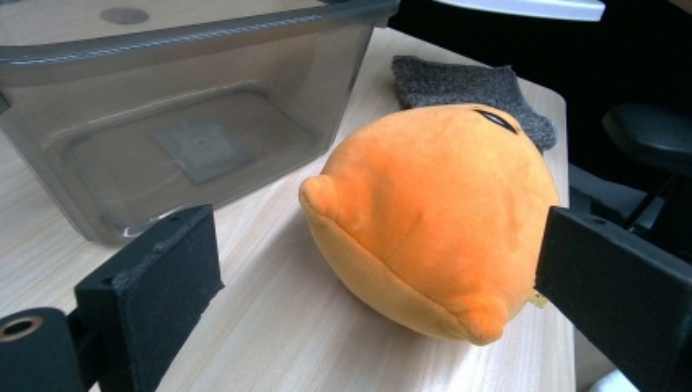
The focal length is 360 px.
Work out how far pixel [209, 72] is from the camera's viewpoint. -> It's roughly 0.16 meters from the lens.
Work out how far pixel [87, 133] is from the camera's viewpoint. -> It's roughly 0.15 meters from the lens.
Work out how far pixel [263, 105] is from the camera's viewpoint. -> It's roughly 0.21 meters from the lens.
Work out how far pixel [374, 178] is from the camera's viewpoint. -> It's roughly 0.16 meters from the lens.
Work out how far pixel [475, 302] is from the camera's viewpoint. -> It's roughly 0.14 meters from the lens.
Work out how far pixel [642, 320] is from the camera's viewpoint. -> It's roughly 0.07 meters from the lens.
